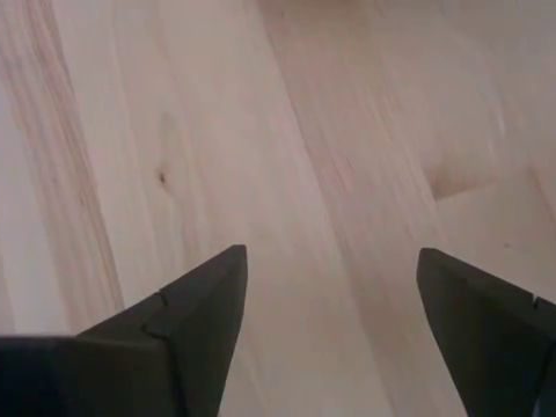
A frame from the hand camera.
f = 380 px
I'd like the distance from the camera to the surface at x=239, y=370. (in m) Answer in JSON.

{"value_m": 0.159}

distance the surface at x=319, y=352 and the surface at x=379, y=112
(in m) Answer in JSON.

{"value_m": 0.111}

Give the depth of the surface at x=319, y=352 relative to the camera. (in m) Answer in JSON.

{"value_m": 0.158}

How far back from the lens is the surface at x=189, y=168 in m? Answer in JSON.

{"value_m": 0.175}

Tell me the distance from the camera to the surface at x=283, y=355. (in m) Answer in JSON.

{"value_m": 0.159}

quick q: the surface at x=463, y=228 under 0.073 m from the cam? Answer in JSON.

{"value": false}

